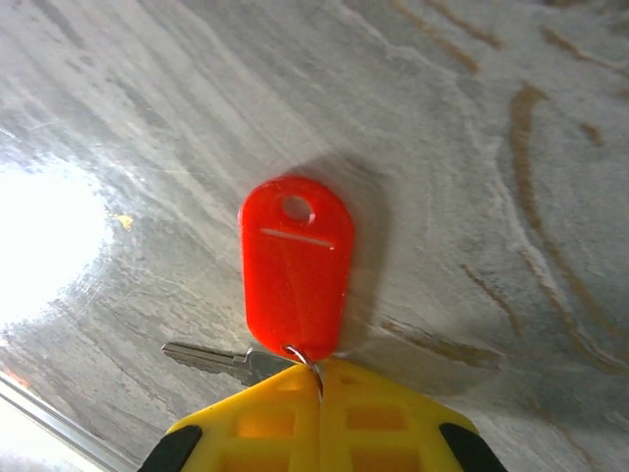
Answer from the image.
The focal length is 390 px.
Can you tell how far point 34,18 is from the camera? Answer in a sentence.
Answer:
Point 34,18 has a depth from the camera of 70 mm.
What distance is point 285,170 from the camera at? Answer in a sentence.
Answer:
As far as I can tell, point 285,170 is 68 mm from the camera.
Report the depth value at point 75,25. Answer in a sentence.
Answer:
Seen from the camera, point 75,25 lies at a depth of 68 mm.
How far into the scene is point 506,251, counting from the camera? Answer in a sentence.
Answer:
The distance from the camera to point 506,251 is 61 mm.
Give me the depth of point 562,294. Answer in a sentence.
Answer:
The depth at point 562,294 is 62 mm.
